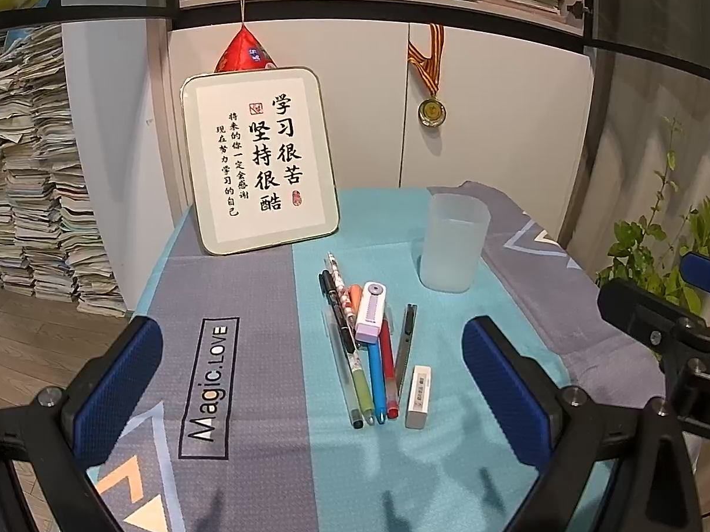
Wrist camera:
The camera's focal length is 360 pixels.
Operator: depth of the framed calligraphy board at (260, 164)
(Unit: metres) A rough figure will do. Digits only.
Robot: 0.47
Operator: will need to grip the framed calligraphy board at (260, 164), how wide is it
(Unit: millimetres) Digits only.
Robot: 191
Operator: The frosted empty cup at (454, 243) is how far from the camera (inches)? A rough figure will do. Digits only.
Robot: 14
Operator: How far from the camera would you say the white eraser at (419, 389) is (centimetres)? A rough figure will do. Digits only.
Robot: 27
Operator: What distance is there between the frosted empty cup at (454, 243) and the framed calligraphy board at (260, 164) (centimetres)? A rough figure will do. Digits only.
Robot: 26
